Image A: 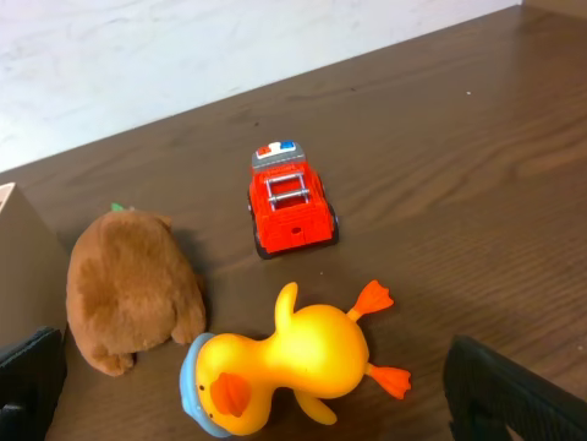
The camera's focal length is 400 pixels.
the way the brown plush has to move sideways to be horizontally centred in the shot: right.
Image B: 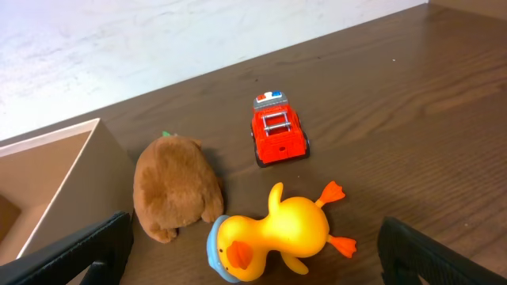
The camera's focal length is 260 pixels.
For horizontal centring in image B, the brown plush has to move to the right.
